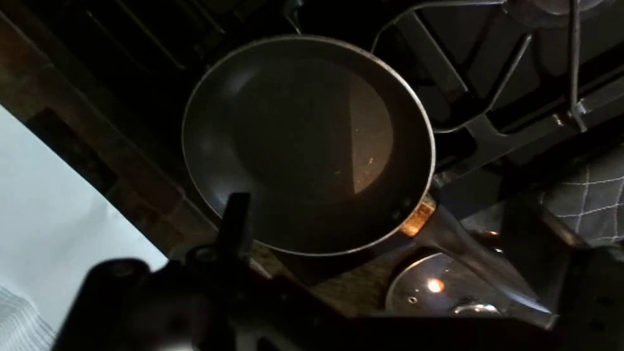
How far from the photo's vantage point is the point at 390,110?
1.226 ft

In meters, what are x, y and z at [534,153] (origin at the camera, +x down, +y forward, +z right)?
(-0.020, 0.441, 0.204)

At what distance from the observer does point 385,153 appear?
0.398 metres

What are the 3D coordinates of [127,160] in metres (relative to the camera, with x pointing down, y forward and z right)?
(-0.016, 0.486, -0.197)

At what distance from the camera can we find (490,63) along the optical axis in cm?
40.1

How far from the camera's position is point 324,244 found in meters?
0.424

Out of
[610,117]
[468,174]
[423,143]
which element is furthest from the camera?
[468,174]

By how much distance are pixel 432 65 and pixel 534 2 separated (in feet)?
0.272

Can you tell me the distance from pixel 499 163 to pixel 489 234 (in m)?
0.091

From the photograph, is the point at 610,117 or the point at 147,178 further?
the point at 147,178

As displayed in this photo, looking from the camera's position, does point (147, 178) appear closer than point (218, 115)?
No

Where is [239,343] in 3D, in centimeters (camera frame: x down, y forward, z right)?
(3.5, 9.7, -1.5)

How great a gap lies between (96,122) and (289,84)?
8.91 inches

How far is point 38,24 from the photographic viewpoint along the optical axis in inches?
17.51

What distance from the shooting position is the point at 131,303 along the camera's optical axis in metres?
0.095

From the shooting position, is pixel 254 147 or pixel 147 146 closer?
pixel 254 147

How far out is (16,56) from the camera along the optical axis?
1.429 ft

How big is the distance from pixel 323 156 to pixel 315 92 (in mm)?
61

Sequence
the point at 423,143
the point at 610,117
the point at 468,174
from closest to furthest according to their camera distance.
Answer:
the point at 423,143 < the point at 610,117 < the point at 468,174

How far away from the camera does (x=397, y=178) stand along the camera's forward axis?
394mm

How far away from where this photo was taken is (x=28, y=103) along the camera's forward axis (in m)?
0.426

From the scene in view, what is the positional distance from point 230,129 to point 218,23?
0.299 feet

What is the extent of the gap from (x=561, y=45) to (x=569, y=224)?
0.535 ft
